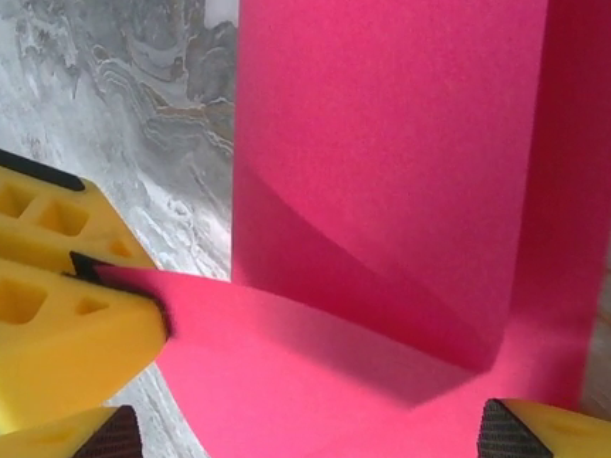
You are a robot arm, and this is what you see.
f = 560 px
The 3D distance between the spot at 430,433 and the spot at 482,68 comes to 2.8 in.
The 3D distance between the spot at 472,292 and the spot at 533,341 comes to 0.5 in.
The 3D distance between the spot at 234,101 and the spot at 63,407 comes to 3.5 in.
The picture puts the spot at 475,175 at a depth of 3.7 in.
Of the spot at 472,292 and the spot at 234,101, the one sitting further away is the spot at 234,101.
